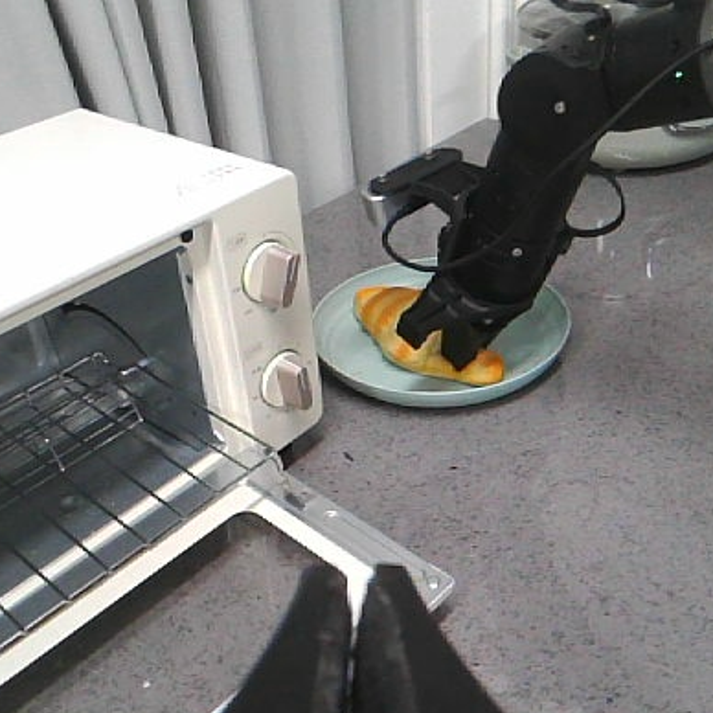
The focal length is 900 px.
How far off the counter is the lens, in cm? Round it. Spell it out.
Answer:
Thirty-nine centimetres
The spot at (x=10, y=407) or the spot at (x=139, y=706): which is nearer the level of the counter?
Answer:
The spot at (x=139, y=706)
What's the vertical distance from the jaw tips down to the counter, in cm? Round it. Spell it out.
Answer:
Thirty centimetres
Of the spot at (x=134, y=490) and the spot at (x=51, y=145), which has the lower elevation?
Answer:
The spot at (x=134, y=490)
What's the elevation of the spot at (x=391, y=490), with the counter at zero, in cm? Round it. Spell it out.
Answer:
Zero centimetres
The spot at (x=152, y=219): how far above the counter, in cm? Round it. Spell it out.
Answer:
Twenty centimetres
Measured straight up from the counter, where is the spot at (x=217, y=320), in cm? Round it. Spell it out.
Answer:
Thirteen centimetres
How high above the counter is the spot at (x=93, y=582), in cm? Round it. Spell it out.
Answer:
Four centimetres
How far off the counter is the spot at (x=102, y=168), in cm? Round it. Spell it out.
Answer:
Twenty centimetres
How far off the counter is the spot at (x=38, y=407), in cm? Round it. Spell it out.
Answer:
Four centimetres
